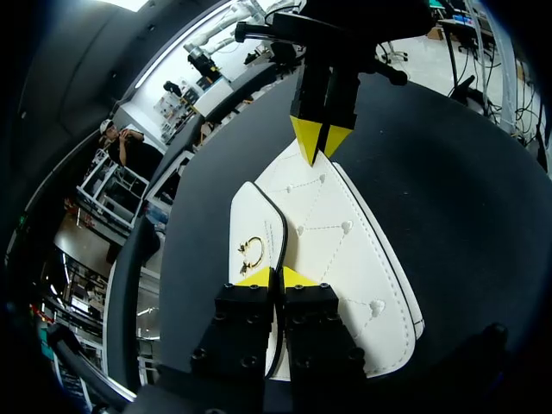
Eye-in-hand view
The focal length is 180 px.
* **farthest of point [410, 244] and point [357, 163]:** point [357, 163]
* **point [327, 168] observed depth (centimeters):** 13.1
* **estimated depth of point [266, 278] (centimeters):** 9.8
* **point [218, 141] camera depth (centimeters):** 61.5
* **depth to point [229, 109] (centimeters):** 128.8
* **point [289, 62] distance from lens (centimeters):** 331.4
* **dist point [218, 141] to point [327, 168] (centimeters):** 58.1
* **Euclidean point [266, 278]–point [410, 244] (centimeters):** 12.8
